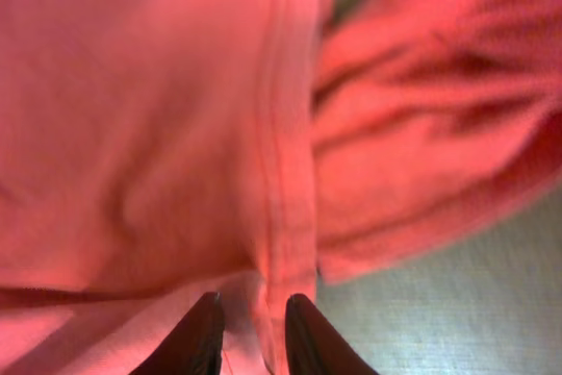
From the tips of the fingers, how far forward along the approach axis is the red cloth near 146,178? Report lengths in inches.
approximately 2.2 inches
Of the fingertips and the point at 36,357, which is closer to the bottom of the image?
the point at 36,357
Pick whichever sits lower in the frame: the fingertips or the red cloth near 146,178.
the fingertips
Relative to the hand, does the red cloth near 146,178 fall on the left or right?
left
